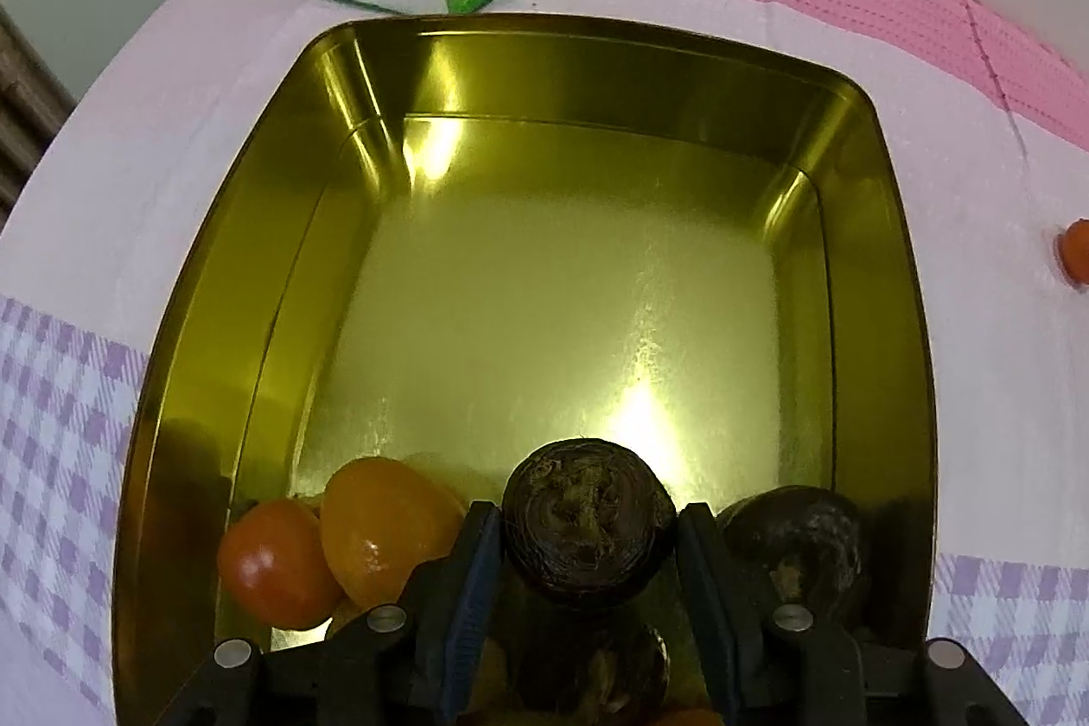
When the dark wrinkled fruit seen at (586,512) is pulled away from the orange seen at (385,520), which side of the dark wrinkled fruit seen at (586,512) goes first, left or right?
right
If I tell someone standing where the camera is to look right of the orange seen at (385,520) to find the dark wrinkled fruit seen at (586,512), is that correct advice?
yes
